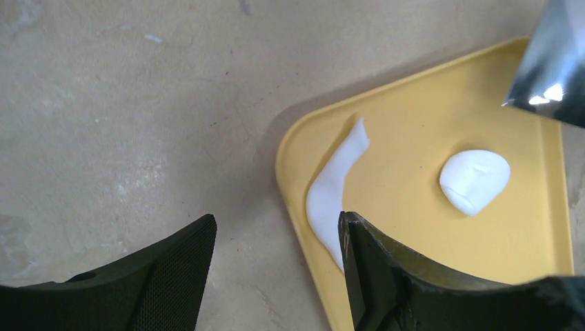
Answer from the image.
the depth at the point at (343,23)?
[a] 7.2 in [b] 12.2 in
a
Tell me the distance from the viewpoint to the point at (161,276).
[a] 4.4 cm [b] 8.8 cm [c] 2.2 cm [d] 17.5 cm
b
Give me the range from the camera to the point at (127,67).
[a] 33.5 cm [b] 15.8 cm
b
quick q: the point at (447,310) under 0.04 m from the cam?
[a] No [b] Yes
a
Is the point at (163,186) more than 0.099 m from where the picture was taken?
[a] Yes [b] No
a
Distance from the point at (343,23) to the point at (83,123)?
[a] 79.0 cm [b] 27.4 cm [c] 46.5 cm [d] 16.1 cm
d
